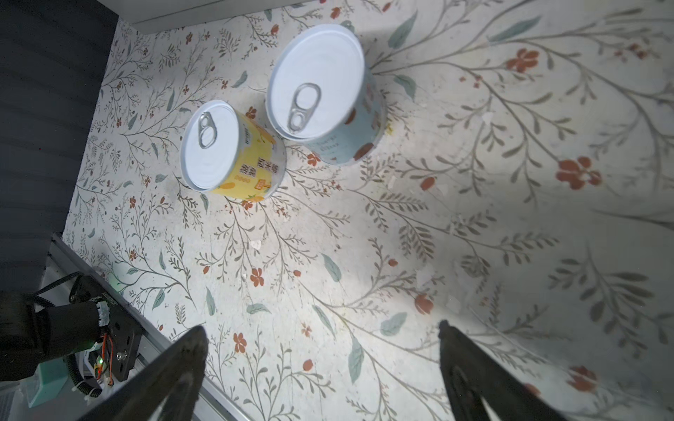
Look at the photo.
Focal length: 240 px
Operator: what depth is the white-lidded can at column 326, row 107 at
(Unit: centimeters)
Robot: The white-lidded can at column 326, row 107 sits about 15.2 centimeters away.
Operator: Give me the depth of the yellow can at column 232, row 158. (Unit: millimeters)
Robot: Close to 183 millimeters.
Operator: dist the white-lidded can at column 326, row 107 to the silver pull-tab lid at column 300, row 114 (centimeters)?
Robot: About 2.0 centimeters.
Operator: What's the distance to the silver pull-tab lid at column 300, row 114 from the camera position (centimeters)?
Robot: Close to 16.1 centimeters.
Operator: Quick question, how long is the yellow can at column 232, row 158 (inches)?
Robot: close to 3.7 inches
